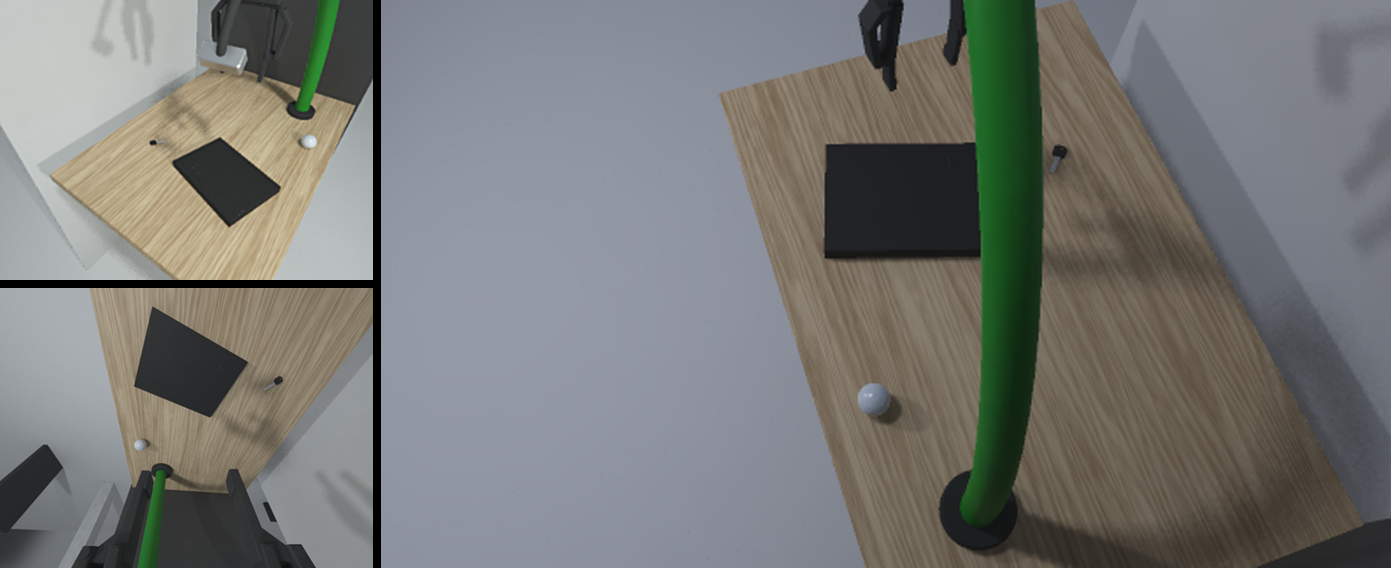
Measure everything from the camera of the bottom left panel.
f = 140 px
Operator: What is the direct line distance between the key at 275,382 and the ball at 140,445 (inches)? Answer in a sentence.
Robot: I'd say 17.1 in.
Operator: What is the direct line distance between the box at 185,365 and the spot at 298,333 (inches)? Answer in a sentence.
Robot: I'd say 9.9 in.
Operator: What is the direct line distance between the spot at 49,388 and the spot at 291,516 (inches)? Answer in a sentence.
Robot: I'd say 75.6 in.
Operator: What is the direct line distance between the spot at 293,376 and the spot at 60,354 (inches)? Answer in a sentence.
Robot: I'd say 58.3 in.
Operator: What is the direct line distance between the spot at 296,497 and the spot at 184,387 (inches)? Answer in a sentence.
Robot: I'd say 25.4 in.
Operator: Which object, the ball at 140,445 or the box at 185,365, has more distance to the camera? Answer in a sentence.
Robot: The ball is the more distant one.
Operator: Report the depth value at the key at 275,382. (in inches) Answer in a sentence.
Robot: The key at 275,382 sits about 14.0 in away.
